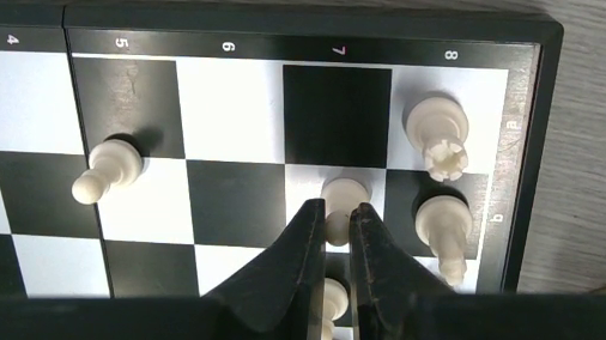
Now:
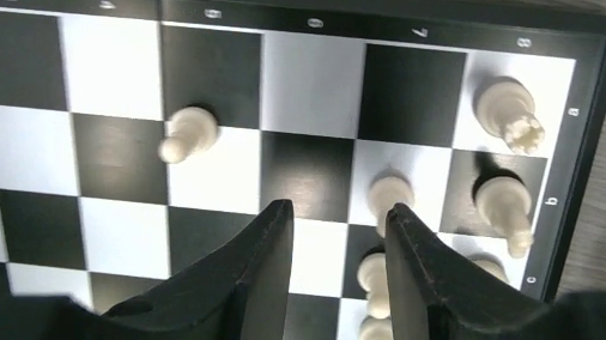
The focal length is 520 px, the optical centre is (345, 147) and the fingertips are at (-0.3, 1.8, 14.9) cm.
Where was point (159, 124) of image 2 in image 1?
[82, 158]
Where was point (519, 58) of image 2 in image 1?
[448, 71]
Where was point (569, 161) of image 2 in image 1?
[512, 175]
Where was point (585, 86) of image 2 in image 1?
[520, 98]
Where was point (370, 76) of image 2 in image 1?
[291, 98]
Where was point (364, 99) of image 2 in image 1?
[288, 123]
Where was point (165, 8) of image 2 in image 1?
[73, 40]
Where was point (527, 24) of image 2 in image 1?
[452, 36]
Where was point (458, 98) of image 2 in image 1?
[387, 117]
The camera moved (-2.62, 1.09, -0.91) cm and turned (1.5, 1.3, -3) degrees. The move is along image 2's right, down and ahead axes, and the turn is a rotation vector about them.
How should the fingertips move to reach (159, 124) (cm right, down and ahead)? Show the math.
Match in image 1: (82, 158)
Lens distortion: small
Corrected for the turn = (82, 158) rotated by (-1.5, -1.3, 3) degrees = (66, 158)
Disparity in x = 66 - 159 = -93 px
Pixels from centre = 66 - 345 = -279 px
Depth = (focal length * move right - pixels from centre * move ahead) / disparity = (520 * (-2.62) - (-279) * (-0.91)) / (-93) = (-1362.4 - 253.89) / (-93) = -1616.29 / (-93) = 17.4 cm
Right of the camera = (x - centre x) * depth / focal length = (159 - 345) * 17.4 / 520 = -6.2 cm
Down from the camera = (y - centre y) * depth / focal length = (124 - 147) * 17.4 / 520 = -0.8 cm
Offset = (right, down, depth) - fingertips = (-6.2, -0.8, 17.4) - (-0.3, 1.8, 14.9) = (-5.9, -2.6, 2.5) cm
Between the fingers? no
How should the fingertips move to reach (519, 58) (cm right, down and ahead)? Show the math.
Match in image 1: (448, 71)
Lens distortion: small
Corrected for the turn = (448, 71) rotated by (-1.5, -1.3, 3) degrees = (439, 90)
Disparity in x = 439 - 519 = -80 px
Pixels from centre = 439 - 345 = 94 px
Depth = (focal length * move right - pixels from centre * move ahead) / disparity = (520 * (-2.62) - 94 * (-0.91)) / (-80) = (-1362.4 - (-85.54)) / (-80) = -1276.86 / (-80) = 16.0 cm
Right of the camera = (x - centre x) * depth / focal length = (519 - 345) * 16.0 / 520 = 5.4 cm
Down from the camera = (y - centre y) * depth / focal length = (58 - 147) * 16.0 / 520 = -2.7 cm
Offset = (right, down, depth) - fingertips = (5.4, -2.7, 16.0) - (-0.3, 1.8, 14.9) = (5.7, -4.5, 1.1) cm
Between the fingers? no
